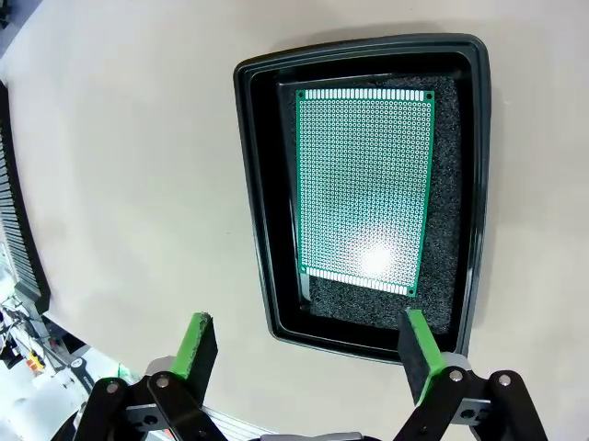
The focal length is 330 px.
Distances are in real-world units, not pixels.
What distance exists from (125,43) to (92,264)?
0.29 m

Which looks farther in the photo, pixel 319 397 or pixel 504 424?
pixel 319 397

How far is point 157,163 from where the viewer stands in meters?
0.27

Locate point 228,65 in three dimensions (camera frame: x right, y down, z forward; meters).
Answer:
(-0.047, -0.115, 0.211)

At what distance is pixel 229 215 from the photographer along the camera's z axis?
0.832 ft

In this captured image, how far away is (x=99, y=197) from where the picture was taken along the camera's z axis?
0.34m

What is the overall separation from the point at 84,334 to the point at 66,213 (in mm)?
267

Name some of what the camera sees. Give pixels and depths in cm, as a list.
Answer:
- pcb (366, 187): 18.9 cm

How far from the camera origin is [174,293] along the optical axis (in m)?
0.32

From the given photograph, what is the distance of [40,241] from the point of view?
0.49 metres

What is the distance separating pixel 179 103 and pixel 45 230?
41.3cm

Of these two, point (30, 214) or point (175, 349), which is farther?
point (30, 214)

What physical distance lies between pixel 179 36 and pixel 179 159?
103 mm

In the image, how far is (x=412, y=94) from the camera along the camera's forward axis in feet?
0.52

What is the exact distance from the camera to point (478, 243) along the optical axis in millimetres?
154

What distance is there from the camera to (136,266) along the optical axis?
34.1 cm

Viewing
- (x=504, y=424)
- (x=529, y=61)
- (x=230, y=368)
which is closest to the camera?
(x=504, y=424)

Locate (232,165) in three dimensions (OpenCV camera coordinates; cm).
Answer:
(-4.7, -4.6, 23.8)
